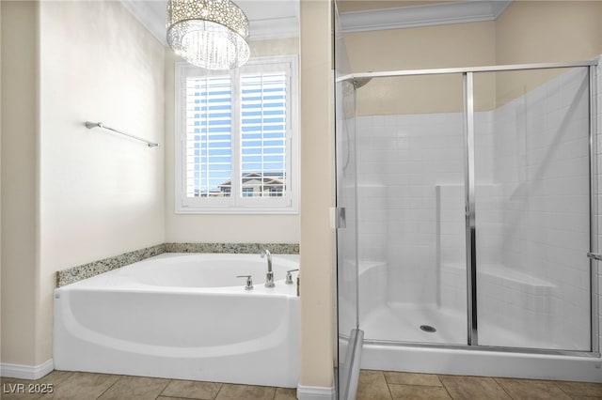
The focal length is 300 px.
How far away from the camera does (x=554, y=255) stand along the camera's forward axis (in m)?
1.85

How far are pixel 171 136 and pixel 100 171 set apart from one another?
85cm

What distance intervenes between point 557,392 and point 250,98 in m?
2.79

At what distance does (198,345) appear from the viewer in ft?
5.15

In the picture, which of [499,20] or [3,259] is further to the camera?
[499,20]

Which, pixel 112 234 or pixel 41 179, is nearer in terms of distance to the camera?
pixel 41 179

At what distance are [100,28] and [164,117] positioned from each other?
2.76ft

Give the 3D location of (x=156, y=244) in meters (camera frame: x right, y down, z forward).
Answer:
(-1.29, 0.40, 2.69)

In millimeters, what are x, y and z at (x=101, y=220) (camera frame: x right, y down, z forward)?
(-1376, 139, 2076)

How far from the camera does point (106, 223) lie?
2.13 m

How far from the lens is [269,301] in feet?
5.02

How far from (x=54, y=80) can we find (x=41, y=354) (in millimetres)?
1527

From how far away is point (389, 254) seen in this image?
7.66ft

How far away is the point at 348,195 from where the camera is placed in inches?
57.2

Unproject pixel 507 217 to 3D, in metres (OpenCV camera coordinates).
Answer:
(1.38, 0.12, 2.02)

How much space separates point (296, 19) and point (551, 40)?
186 cm

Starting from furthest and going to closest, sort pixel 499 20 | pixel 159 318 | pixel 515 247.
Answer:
1. pixel 499 20
2. pixel 515 247
3. pixel 159 318

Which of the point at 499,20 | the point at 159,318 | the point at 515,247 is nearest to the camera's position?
the point at 159,318

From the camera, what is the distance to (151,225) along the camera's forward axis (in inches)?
103

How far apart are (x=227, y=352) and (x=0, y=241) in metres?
1.38

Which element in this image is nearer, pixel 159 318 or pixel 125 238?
pixel 159 318

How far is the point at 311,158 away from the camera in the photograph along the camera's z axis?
1.43m

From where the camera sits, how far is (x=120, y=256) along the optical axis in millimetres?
2244
